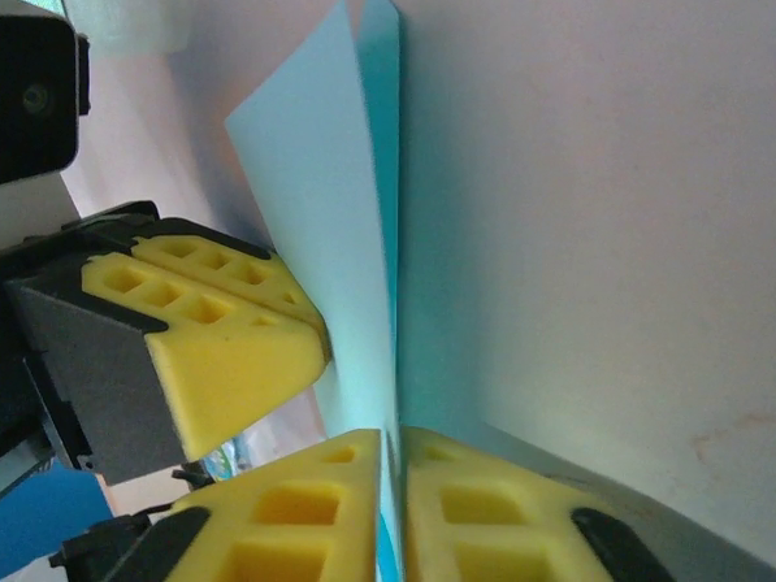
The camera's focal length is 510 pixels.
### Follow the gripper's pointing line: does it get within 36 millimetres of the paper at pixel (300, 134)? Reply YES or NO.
NO

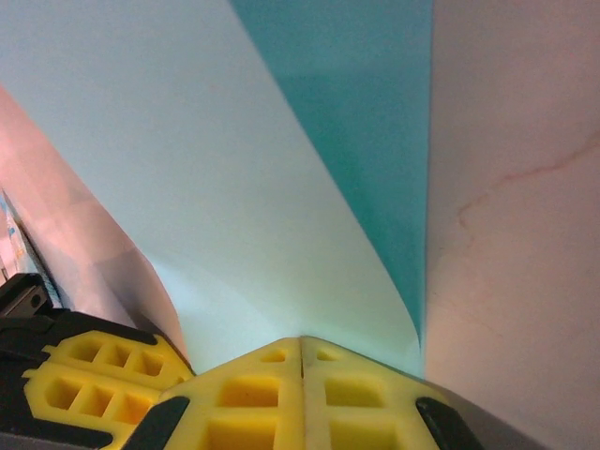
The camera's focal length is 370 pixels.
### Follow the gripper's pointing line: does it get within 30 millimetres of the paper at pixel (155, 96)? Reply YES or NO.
NO

